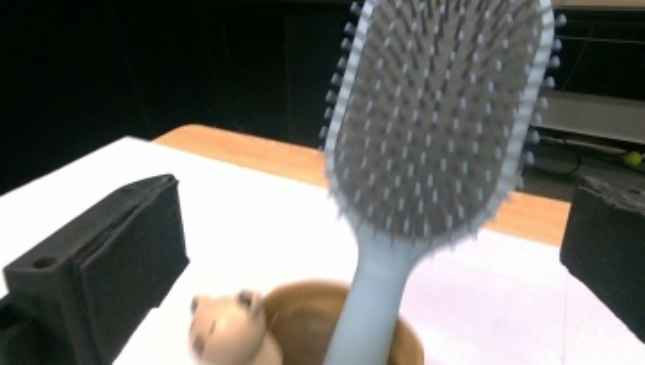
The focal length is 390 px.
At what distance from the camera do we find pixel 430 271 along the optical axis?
0.923 ft

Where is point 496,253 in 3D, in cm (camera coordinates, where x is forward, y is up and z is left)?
(29.1, -5.5, -13.3)

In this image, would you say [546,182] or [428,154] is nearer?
[428,154]

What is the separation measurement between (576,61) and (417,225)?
1.594 m

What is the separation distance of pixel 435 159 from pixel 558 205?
281mm

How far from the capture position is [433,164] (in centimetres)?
13.5

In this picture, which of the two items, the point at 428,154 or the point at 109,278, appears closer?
the point at 109,278

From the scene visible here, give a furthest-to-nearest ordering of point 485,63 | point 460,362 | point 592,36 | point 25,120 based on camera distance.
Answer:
point 592,36
point 25,120
point 460,362
point 485,63

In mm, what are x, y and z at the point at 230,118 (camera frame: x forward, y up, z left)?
(1458, 240, 339)

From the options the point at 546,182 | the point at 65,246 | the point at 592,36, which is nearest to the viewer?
the point at 65,246

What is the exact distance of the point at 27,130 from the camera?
0.979 meters

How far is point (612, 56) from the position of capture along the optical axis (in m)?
1.308

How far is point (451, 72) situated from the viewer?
0.132 m

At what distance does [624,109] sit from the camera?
52.26 inches

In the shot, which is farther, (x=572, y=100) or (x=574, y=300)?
(x=572, y=100)

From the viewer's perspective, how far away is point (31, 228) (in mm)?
359

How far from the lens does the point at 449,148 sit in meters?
0.132

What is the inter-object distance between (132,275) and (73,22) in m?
1.218

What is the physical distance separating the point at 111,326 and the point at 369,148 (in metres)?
0.099

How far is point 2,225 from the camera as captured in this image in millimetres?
368

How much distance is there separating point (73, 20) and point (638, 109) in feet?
5.888

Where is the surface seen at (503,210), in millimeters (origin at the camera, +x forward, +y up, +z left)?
(340, -26, -162)

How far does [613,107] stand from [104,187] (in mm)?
1605
